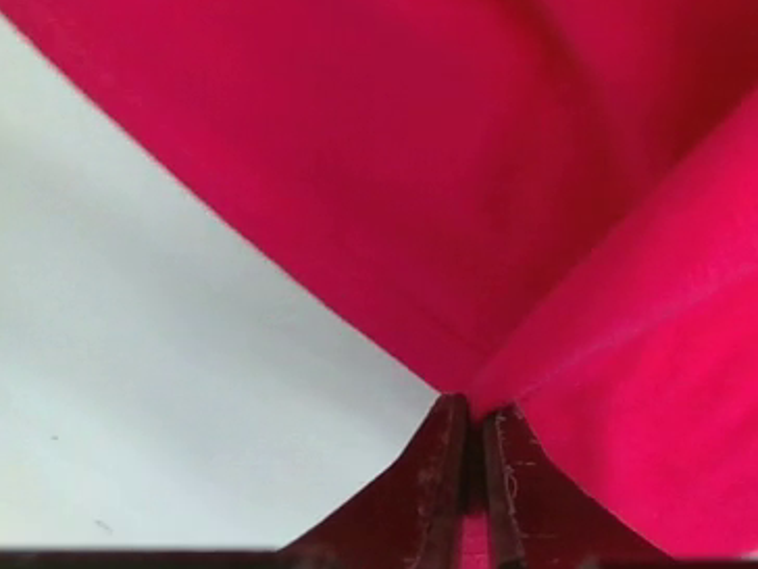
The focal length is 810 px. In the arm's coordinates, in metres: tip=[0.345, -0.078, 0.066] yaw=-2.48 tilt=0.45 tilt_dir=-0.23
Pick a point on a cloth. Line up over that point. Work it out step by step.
Cloth: at (690, 132)
Spot straight below the gripper: (522, 314)
Gap right in the image ≈ 0.032 m
Gap up in the image ≈ 0.042 m
Image right, in the arm's axes = (cos(yaw), sin(yaw)) = (cos(-2.48), sin(-2.48)) = (-0.789, -0.614)
Image up, in the arm's axes = (-sin(yaw), cos(yaw)) = (0.614, -0.789)
Move = gap right * image right + gap up * image up = 0.032 * (-0.789, -0.614) + 0.042 * (0.614, -0.789) = (0.001, -0.053) m
Goal = tip + move = (0.345, -0.078) + (0.001, -0.053) = (0.346, -0.131) m
Length of the move = sqrt(0.001^2 + (-0.053)^2) = 0.053 m
Lined up before moving (within 0.02 m)? 0.053 >= 0.02, so no
